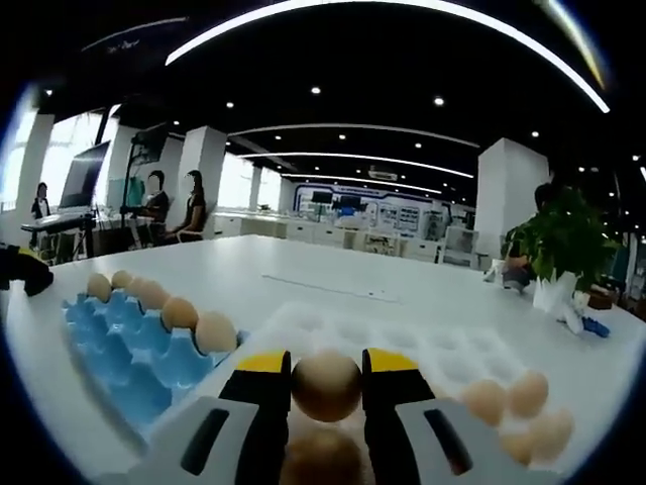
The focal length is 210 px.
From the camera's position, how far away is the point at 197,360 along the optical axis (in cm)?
13.7

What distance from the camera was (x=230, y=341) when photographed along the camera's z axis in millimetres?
164

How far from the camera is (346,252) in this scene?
37.14 inches

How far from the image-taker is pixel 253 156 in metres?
5.478

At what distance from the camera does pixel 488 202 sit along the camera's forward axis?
2.818m

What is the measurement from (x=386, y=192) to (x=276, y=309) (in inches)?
243.83

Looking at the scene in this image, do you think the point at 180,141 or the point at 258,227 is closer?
the point at 258,227

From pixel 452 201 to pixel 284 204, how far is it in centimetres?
510.0

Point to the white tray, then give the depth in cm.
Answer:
(404, 338), 21.1 cm

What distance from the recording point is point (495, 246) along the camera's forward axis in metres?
2.515

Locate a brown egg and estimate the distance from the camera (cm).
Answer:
(326, 384), 8.4 cm

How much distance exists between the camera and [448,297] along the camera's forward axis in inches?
18.29

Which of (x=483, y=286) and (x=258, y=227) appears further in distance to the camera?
(x=258, y=227)

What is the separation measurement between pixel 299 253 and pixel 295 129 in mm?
4645

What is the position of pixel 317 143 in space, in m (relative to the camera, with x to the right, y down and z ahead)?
(-0.239, -2.815, 5.120)

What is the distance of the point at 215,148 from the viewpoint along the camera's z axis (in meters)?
3.974

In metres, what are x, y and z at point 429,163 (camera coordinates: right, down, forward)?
(2.681, -2.290, 4.770)

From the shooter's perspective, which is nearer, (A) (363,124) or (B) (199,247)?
(B) (199,247)

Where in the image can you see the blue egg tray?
(130, 349)

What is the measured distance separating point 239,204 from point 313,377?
21.403ft
